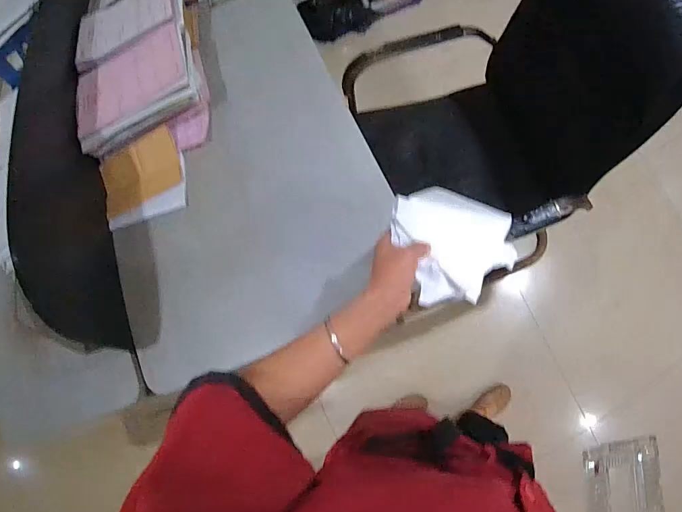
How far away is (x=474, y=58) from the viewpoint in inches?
69.36

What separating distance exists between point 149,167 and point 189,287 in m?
0.283

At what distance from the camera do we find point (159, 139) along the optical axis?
828 mm

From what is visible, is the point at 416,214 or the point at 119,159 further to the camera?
the point at 119,159

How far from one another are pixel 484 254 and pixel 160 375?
2.030 feet

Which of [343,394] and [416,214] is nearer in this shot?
[416,214]

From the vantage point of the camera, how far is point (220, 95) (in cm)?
85.8

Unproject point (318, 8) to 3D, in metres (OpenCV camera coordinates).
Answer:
(-0.138, -1.117, 1.660)

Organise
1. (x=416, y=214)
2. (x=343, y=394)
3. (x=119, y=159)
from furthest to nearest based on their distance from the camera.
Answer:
(x=343, y=394)
(x=119, y=159)
(x=416, y=214)

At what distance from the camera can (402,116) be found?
3.654 ft

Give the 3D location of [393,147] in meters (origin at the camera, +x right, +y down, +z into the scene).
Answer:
(0.146, -0.301, 1.128)

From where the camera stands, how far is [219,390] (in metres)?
0.334

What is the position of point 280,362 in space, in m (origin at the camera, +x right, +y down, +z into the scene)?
(-0.063, 0.111, 0.417)

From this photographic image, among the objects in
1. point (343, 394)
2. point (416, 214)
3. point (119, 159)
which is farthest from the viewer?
point (343, 394)

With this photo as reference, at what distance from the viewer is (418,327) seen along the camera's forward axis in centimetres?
134.6

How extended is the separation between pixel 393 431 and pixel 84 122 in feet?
2.794

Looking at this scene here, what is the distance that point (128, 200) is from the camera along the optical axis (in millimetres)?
827

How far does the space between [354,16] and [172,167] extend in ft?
4.470

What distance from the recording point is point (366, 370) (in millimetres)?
1393

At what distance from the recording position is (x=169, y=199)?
810 mm

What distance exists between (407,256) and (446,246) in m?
0.084

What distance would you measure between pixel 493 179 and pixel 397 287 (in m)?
0.639
